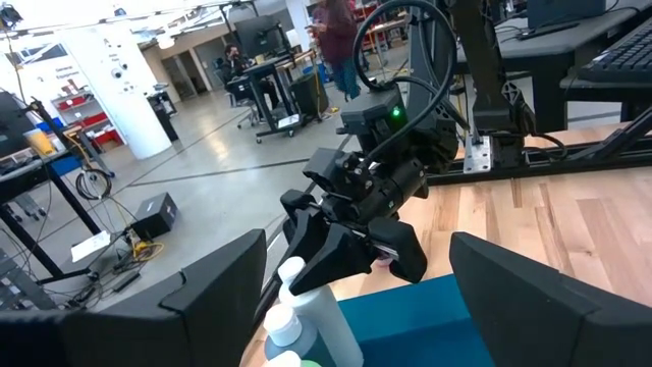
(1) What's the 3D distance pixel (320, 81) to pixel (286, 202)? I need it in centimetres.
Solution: 480.1 centimetres or so.
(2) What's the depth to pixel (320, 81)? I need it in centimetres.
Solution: Maybe 492.0 centimetres.
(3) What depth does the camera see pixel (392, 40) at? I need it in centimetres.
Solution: 537.3 centimetres.
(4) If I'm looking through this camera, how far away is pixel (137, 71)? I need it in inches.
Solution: Maybe 220.5 inches.
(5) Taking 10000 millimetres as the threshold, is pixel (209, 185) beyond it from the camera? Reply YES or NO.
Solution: NO
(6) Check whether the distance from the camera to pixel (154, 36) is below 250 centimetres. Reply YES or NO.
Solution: NO
